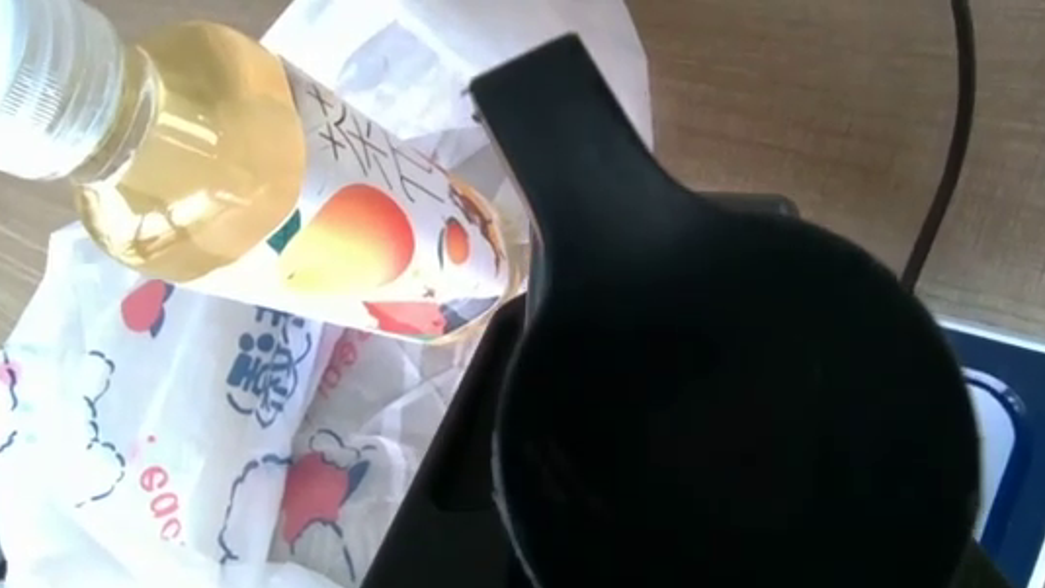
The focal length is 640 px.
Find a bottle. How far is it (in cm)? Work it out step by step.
Location: (256, 196)
Opposite edges: (201, 290), (265, 49)
Size in pixels = √((265 - 201)² + (290 - 49)²) = 249 px
Real size ≈ 6.3 cm
Depth = focal length · real size / size in pixels = 640 · 6.3 / 249 = 16.2 cm
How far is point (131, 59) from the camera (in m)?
0.13
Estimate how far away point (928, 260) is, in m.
0.21
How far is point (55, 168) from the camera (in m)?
0.13
